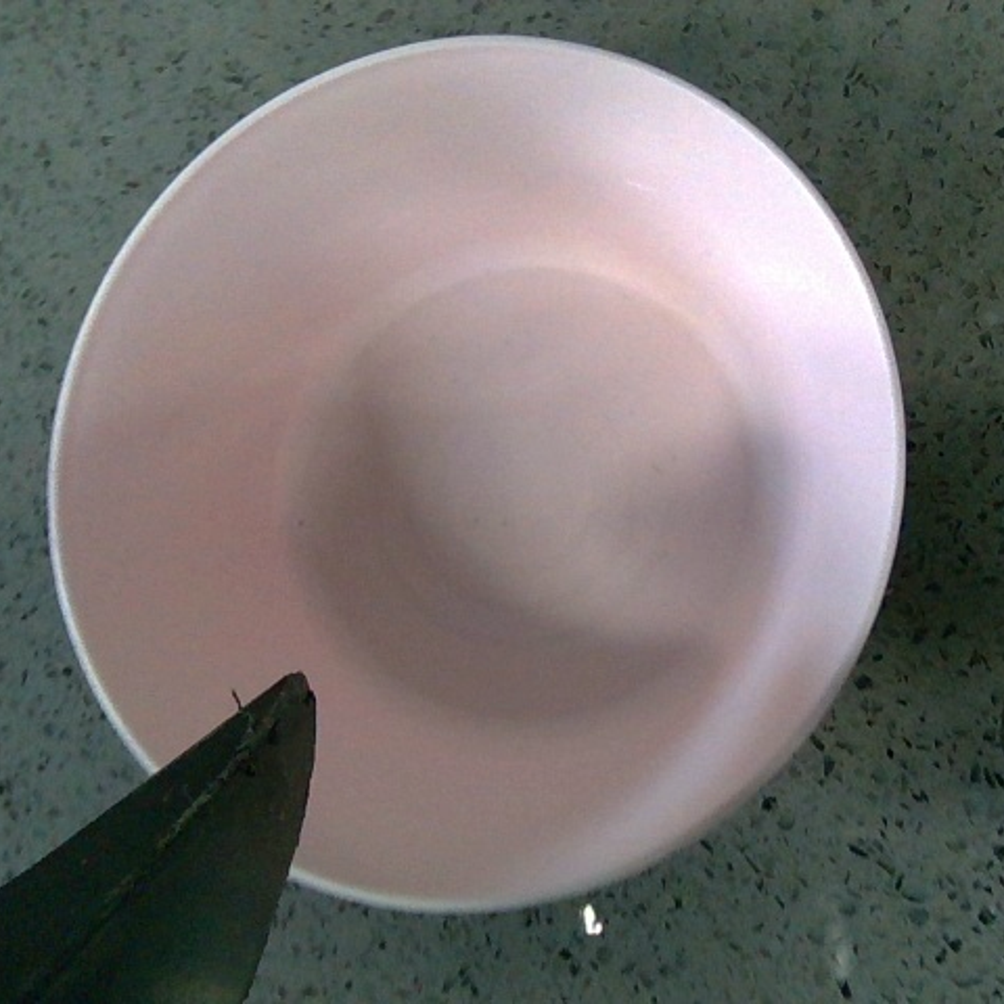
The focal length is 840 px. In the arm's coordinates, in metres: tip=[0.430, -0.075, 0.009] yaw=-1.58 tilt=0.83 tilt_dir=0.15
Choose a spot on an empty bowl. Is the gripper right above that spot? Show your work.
Empty bowl: at (475, 471)
Where the gripper would land: (671, 713)
Gap right in the picture ≈ -0.036 m
Gap up in the picture ≈ 0.044 m
Picture right, in the arm's axes = (cos(yaw), sin(yaw)) = (cos(-1.58), sin(-1.58)) = (-0.009, -1.000)
Picture up, in the arm's axes = (-sin(yaw), cos(yaw)) = (1.000, -0.009)
Move = gap right · picture right + gap up · picture up = -0.036 · (-0.009, -1.000) + 0.044 · (1.000, -0.009) = (0.044, 0.036) m
Target = tip + move = (0.430, -0.075) + (0.044, 0.036) = (0.474, -0.039) m
Length of the move = √(0.044² + 0.036²) = 0.057 m
Lined up (within 0.02 m)? 0.057 ≥ 0.02, so no
